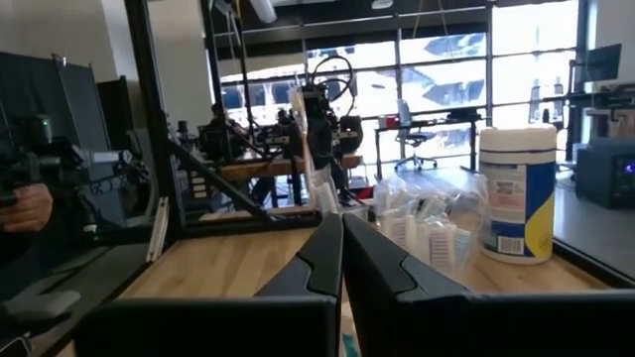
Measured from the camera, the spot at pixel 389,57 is 450.8 cm away.
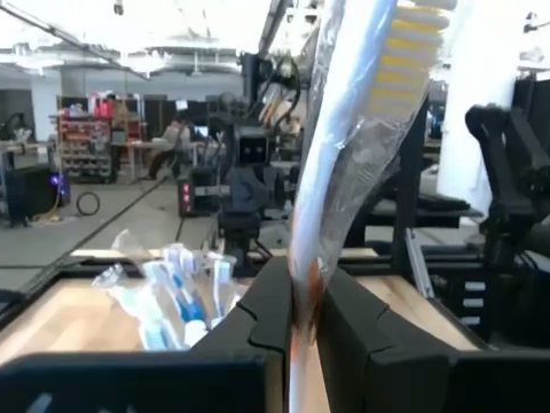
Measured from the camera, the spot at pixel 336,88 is 7.2 cm away.
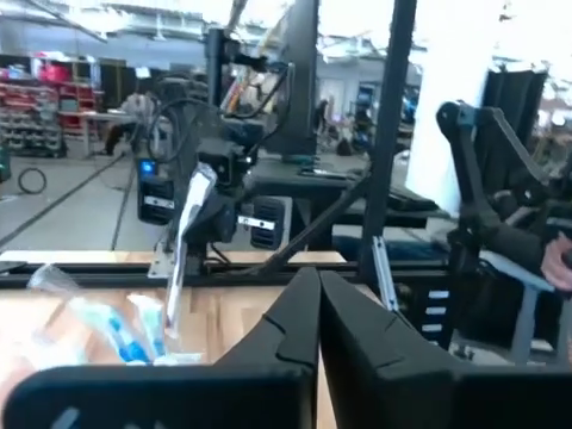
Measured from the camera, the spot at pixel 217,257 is 74.8 cm away.
